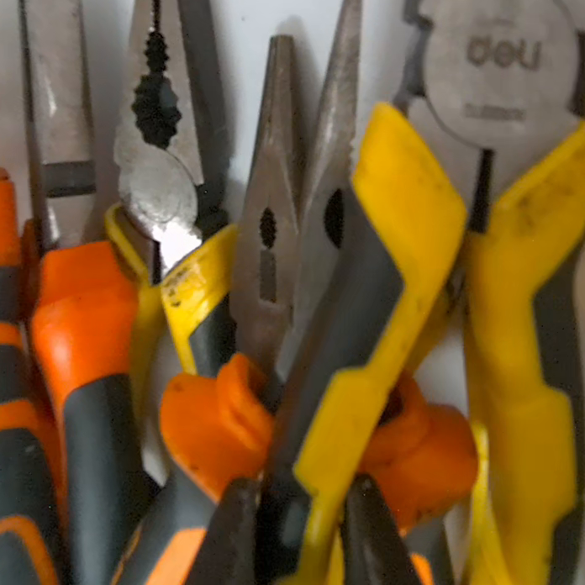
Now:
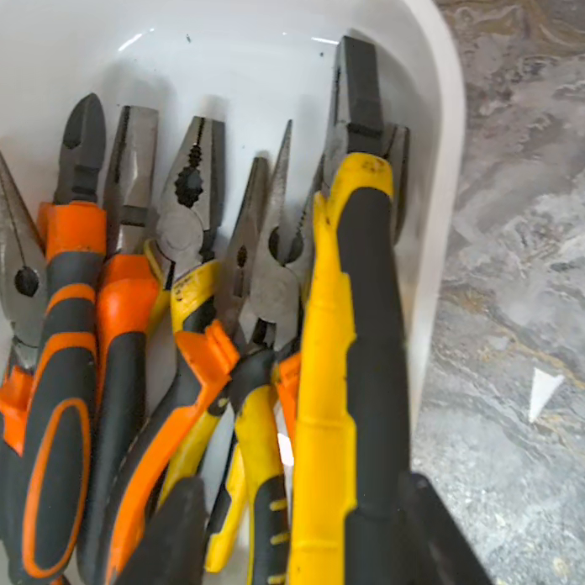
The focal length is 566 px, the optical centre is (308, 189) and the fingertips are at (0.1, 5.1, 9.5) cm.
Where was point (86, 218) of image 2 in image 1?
out of view
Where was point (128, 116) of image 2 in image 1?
out of view
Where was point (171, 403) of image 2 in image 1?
[169, 518]
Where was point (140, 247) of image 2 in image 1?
[96, 225]
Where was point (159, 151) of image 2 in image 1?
[93, 54]
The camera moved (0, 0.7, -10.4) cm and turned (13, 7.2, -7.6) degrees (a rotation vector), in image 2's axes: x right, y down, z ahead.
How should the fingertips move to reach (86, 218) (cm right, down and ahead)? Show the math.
Same point in image 1: out of view, so can't triangulate
Depth: about 19.9 cm
Right of the camera = (x - centre x) * depth / focal length = (86 - 308) * 19.9 / 566 = -7.8 cm
Down from the camera = (y - centre y) * depth / focal length = (218 - 189) * 19.9 / 566 = 1.0 cm
From the fingertips = (right, down, depth) - fingertips = (-7.8, 1.0, 19.9) - (0.1, 5.1, 9.5) = (-7.9, -4.1, 10.4) cm
Between the fingers? no
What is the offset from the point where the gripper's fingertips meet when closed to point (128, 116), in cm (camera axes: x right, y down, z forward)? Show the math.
Same point in image 1: out of view, so can't triangulate
Depth: about 22.3 cm
Right of the camera: about -7.1 cm
Down from the camera: about -2.7 cm
From the fingertips = (right, down, depth) - fingertips = (-7.1, -2.7, 22.3) - (0.1, 5.1, 9.5) = (-7.2, -7.8, 12.8) cm
Between the fingers? no
